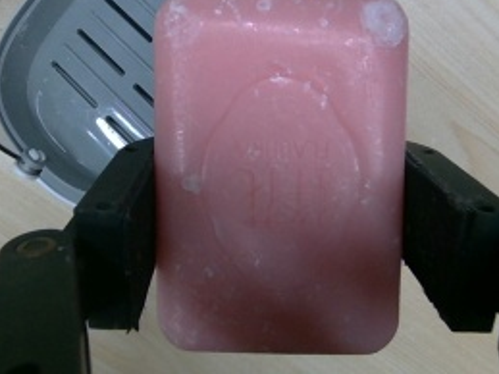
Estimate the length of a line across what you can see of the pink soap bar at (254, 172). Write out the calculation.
True size: about 4.8 cm
Edge pixels: (157, 172), (401, 172)
Size in pixels = 401 - 157 = 244 px
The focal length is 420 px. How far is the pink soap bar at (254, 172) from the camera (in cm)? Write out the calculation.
Depth = focal length * true size / size in pixels = 420 * 4.8 / 244 = 8.3 cm
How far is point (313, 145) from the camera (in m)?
0.080
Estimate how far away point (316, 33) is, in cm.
7.7
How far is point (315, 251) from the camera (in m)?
0.082
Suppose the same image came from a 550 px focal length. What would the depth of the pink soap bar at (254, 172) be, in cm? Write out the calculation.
Depth = focal length * true size / size in pixels = 550 * 4.8 / 244 = 10.8 cm
